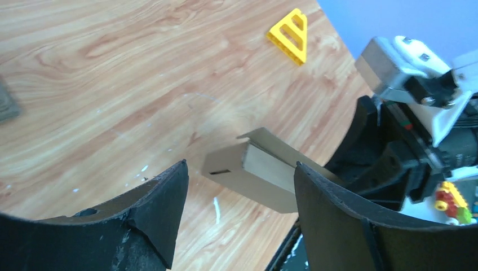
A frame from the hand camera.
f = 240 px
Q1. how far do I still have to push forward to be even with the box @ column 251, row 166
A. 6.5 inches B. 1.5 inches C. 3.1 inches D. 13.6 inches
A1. B

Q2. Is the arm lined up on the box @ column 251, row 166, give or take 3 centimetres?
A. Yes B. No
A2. B

